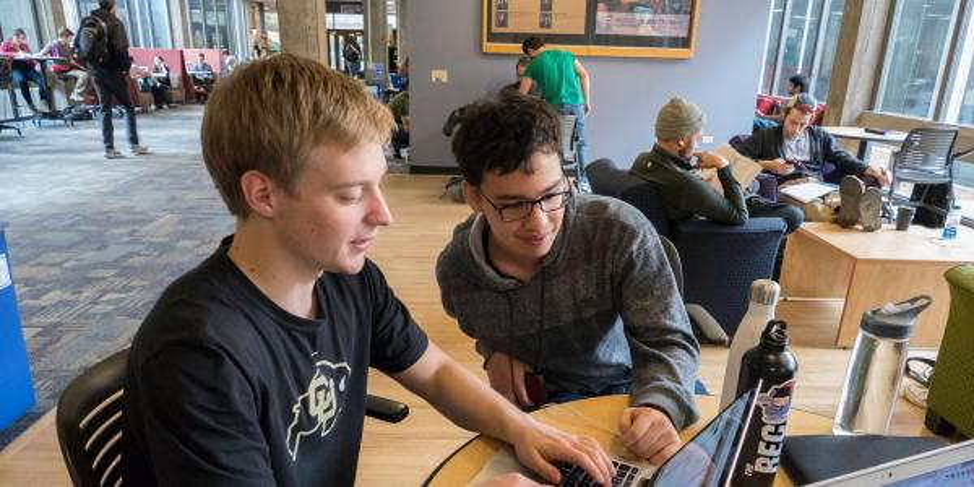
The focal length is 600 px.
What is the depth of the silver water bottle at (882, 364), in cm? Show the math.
Opposite edges: (899, 301), (853, 434)
Physical size ≈ 25.8 cm
Size in the image = √((899 − 853)² + (434 − 301)²) = 141 px
Depth = focal length × physical size ÷ size in the image = 600 × 25.8 ÷ 141 = 109.8 cm
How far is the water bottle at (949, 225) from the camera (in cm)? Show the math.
Opposite edges: (956, 204), (947, 241)
Physical size ≈ 18.4 cm
Size in the image = √((956 − 947)² + (241 − 204)²) = 38 px
Depth = focal length × physical size ÷ size in the image = 600 × 18.4 ÷ 38 = 290.5 cm
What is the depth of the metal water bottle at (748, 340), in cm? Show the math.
Opposite edges: (767, 279), (720, 409)
Physical size ≈ 21.3 cm
Size in the image = √((767 − 720)² + (409 − 279)²) = 138 px
Depth = focal length × physical size ÷ size in the image = 600 × 21.3 ÷ 138 = 92.6 cm
